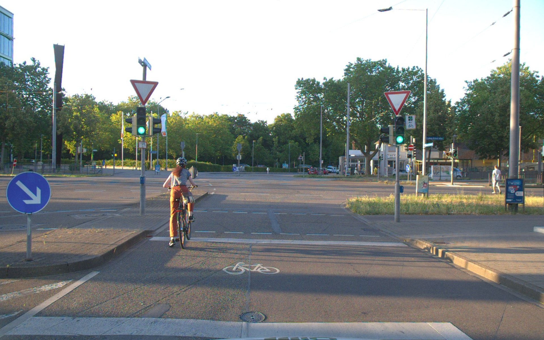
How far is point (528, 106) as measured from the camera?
63.2m

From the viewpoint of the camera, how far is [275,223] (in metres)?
13.0

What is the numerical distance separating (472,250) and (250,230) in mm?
5357

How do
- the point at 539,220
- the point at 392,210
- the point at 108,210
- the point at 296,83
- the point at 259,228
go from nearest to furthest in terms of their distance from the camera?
the point at 259,228 < the point at 539,220 < the point at 108,210 < the point at 392,210 < the point at 296,83

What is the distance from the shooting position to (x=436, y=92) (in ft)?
194

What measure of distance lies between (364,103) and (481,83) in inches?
886

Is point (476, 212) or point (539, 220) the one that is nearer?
point (539, 220)

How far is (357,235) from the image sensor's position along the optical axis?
37.3 ft

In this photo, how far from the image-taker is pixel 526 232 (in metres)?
11.1

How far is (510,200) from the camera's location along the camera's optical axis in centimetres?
1708

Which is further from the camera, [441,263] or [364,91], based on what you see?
[364,91]

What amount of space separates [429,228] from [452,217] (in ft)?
10.8

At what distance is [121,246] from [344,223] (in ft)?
24.1

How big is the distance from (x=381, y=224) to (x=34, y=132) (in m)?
68.0

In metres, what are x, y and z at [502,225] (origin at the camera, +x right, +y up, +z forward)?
(6.31, -1.55, 12.76)

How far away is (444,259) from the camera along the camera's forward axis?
27.5ft

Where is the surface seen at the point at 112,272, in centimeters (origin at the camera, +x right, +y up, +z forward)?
(-240, -147, 670)

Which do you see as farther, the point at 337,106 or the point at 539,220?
the point at 337,106

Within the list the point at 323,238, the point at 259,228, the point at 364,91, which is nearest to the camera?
the point at 323,238

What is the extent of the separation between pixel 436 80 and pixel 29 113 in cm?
5488

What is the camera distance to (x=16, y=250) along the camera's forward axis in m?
7.59

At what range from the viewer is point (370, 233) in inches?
466

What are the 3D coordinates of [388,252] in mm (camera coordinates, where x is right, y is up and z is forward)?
(2196, -1592, 8989)
